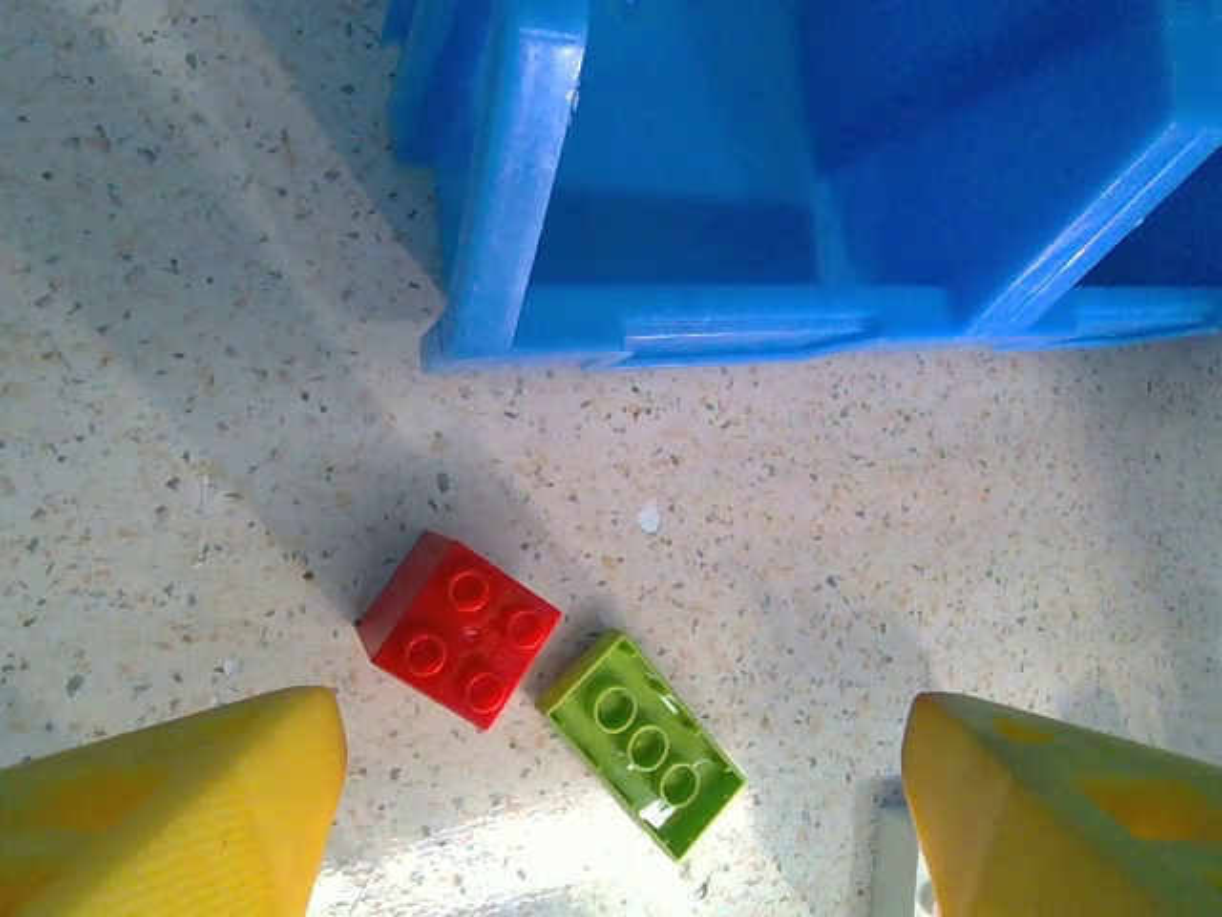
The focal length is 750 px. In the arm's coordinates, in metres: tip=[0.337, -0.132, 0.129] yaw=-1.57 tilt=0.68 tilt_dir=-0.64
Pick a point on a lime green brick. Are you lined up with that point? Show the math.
Lime green brick: pixel (608, 705)
Going straight down, the gripper lands at: (467, 629)
Offset right in the image ≈ 0.048 m
Offset up in the image ≈ -0.030 m
Image right, in the arm's axes = (cos(yaw), sin(yaw)) = (cos(-1.57), sin(-1.57)) = (0.001, -1.000)
Image up, in the arm's axes = (-sin(yaw), cos(yaw)) = (1.000, 0.001)
Move = offset right × image right + offset up × image up = 0.048 × (0.001, -1.000) + (-0.030) × (1.000, 0.001) = (-0.030, -0.048) m
Goal = tip + move = (0.337, -0.132) + (-0.030, -0.048) = (0.307, -0.180) m
Distance to move = √((-0.030)² + (-0.048)²) = 0.057 m
Lined up (within 0.02 m)? 0.057 ≥ 0.02, so no
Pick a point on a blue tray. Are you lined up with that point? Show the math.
Blue tray: pixel (680, 182)
Going straight down, the gripper lands at: (467, 629)
Offset right in the image ≈ 0.072 m
Offset up in the image ≈ 0.126 m
Image right, in the arm's axes = (cos(yaw), sin(yaw)) = (cos(-1.57), sin(-1.57)) = (0.001, -1.000)
Image up, in the arm's axes = (-sin(yaw), cos(yaw)) = (1.000, 0.001)
Move = offset right × image right + offset up × image up = 0.072 × (0.001, -1.000) + 0.126 × (1.000, 0.001) = (0.126, -0.072) m
Goal = tip + move = (0.337, -0.132) + (0.126, -0.072) = (0.463, -0.204) m
Distance to move = √(0.126² + (-0.072)²) = 0.145 m
Lined up (within 0.02 m)? 0.145 ≥ 0.02, so no
